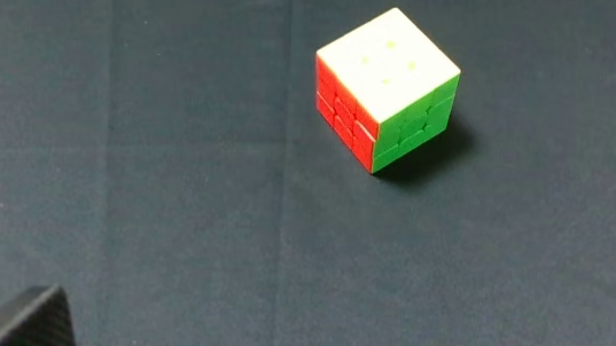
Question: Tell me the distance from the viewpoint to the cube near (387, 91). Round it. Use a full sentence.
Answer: From the viewpoint of this photo, the cube near (387, 91) is 36cm away.

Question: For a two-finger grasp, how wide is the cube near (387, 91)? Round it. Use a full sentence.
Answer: The real width of the cube near (387, 91) is roughly 8cm.

